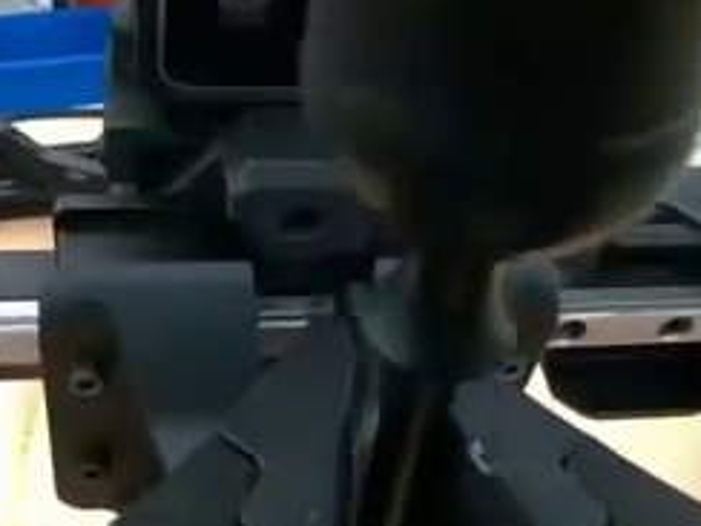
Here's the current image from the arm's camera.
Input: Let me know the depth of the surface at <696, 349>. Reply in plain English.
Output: Estimated at 0.188 m.
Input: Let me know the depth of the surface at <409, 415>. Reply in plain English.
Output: Estimated at 0.087 m.
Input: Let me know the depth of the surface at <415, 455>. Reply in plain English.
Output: Estimated at 0.088 m.
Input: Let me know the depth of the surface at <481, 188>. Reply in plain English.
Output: Estimated at 0.069 m.
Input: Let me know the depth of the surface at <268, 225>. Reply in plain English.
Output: Estimated at 0.147 m.
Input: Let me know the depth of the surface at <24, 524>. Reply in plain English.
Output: Estimated at 0.389 m.
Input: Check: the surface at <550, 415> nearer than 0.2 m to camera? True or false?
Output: true
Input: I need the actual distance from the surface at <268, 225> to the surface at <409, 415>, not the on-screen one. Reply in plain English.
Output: ~0.065 m
